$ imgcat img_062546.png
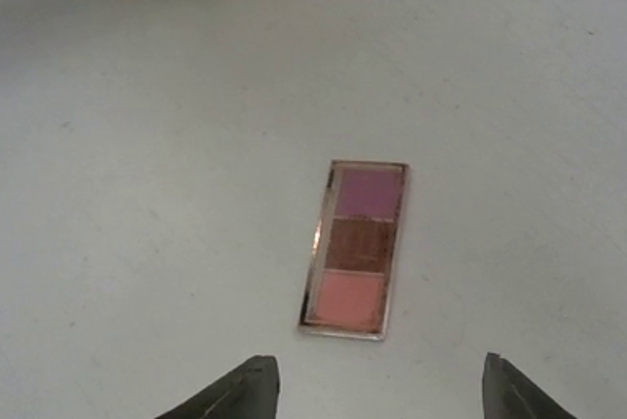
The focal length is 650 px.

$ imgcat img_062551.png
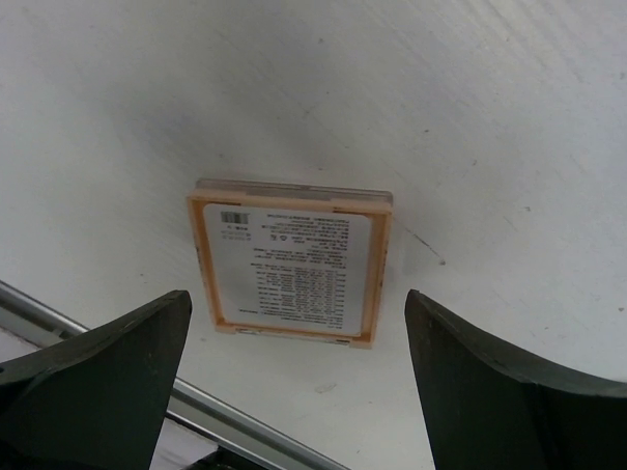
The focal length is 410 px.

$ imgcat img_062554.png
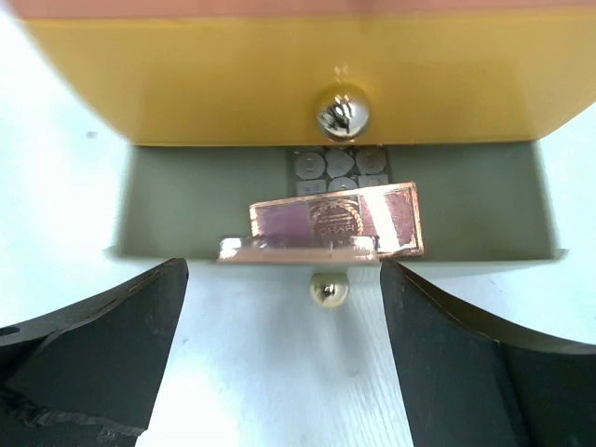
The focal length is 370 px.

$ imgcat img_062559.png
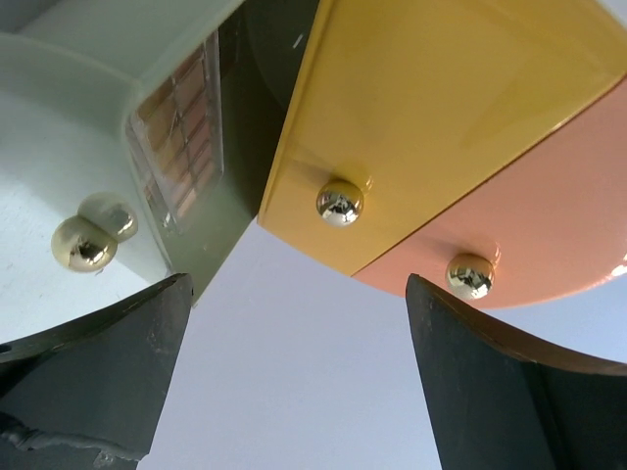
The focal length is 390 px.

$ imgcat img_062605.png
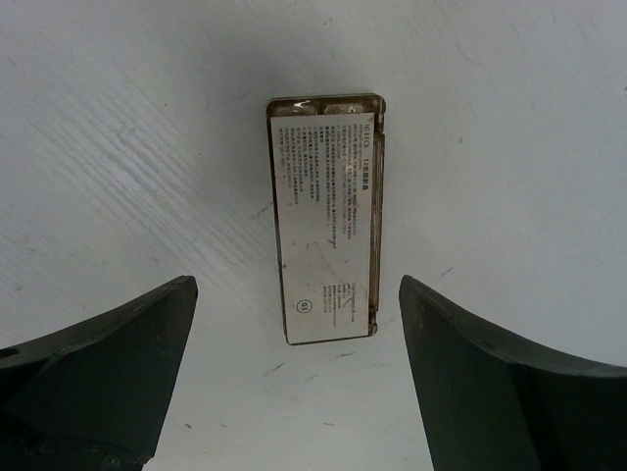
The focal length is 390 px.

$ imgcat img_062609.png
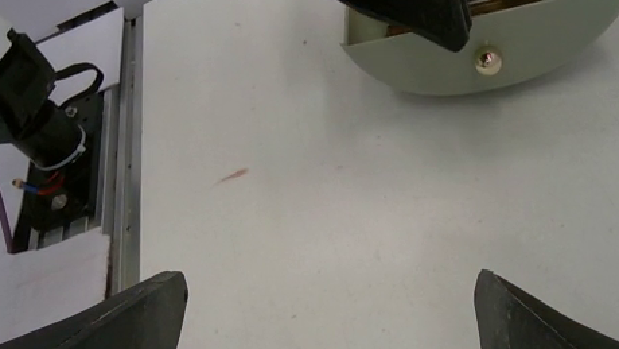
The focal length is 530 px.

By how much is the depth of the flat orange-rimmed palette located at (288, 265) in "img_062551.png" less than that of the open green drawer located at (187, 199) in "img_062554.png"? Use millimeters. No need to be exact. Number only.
61
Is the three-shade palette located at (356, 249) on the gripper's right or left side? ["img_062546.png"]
left
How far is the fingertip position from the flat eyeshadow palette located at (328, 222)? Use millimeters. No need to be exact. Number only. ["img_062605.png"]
46
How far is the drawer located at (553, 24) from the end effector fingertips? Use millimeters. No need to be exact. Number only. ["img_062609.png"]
331
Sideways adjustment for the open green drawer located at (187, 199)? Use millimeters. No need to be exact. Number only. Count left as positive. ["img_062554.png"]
+59
